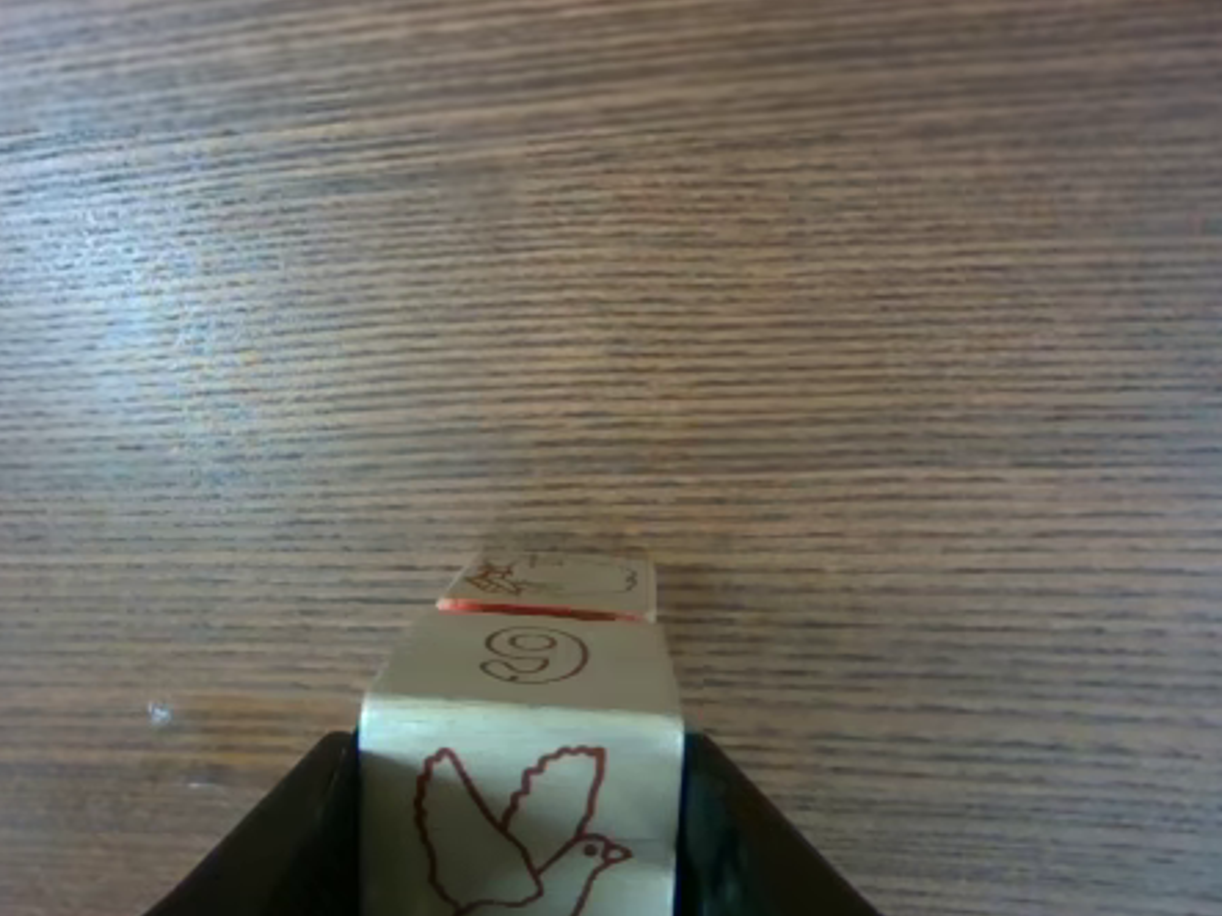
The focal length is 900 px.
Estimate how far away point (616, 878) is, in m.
0.084
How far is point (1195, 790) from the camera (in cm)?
13.9
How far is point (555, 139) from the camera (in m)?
0.140
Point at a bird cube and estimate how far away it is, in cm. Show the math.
Position in the image: (522, 735)
Opposite edges: (362, 779), (679, 779)
Span in the image = 679 − 362 = 317 px
True span ≈ 3.0 cm
Depth = focal length × true span / span in the image = 900 × 3.0 / 317 = 8.5 cm
